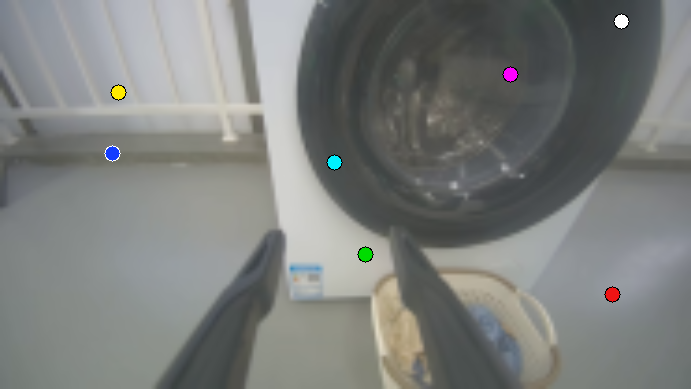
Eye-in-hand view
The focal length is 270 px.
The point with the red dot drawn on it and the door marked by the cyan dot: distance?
78.9 cm
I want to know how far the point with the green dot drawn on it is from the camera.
51.2 cm
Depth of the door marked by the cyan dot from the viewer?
38.8 cm
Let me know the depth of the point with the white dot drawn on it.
29.8 cm
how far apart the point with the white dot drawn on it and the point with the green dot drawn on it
49.4 cm
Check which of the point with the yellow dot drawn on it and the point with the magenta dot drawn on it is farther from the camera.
the point with the yellow dot drawn on it
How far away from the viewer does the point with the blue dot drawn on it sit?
100.8 cm
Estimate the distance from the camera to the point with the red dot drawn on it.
63.2 cm
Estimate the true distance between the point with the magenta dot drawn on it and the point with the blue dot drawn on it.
131.8 cm
